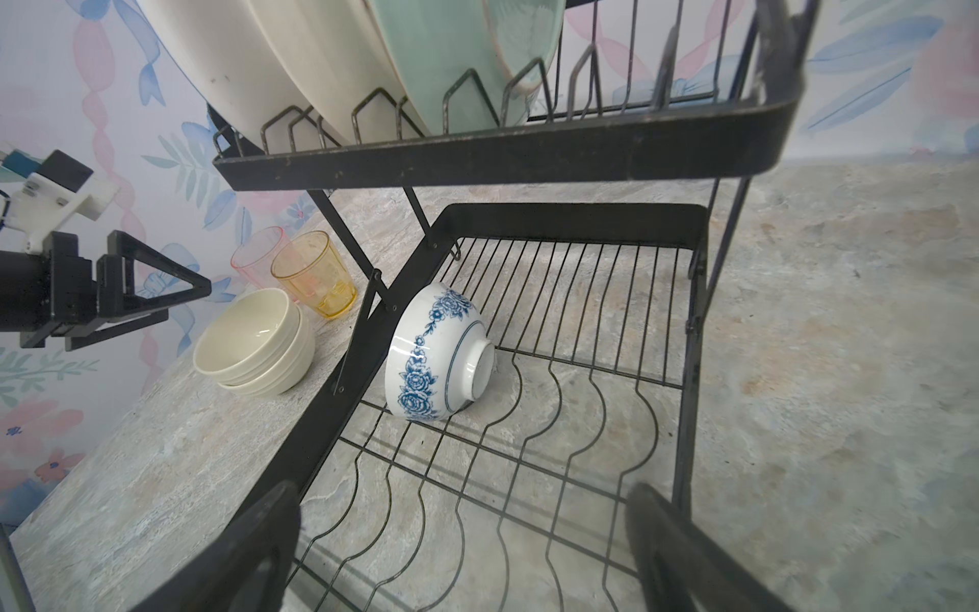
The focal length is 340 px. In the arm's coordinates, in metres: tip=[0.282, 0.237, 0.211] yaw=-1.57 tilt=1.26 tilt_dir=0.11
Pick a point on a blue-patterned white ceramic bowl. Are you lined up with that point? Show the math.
Blue-patterned white ceramic bowl: at (434, 355)
Going straight down, the gripper lands at: (549, 595)
Offset right in the picture ≈ -0.047 m
Offset up in the picture ≈ 0.120 m
Picture right, in the arm's axes = (cos(yaw), sin(yaw)) = (cos(-1.57), sin(-1.57)) = (0.001, -1.000)
Picture up, in the arm's axes = (-sin(yaw), cos(yaw)) = (1.000, 0.001)
Move = offset right × picture right + offset up × picture up = -0.047 × (0.001, -1.000) + 0.120 × (1.000, 0.001) = (0.120, 0.047) m
Target = tip + move = (0.282, 0.237) + (0.120, 0.047) = (0.402, 0.284) m
Length of the move = √(0.120² + 0.047²) = 0.129 m
Lined up (within 0.02 m)? 0.129 ≥ 0.02, so no
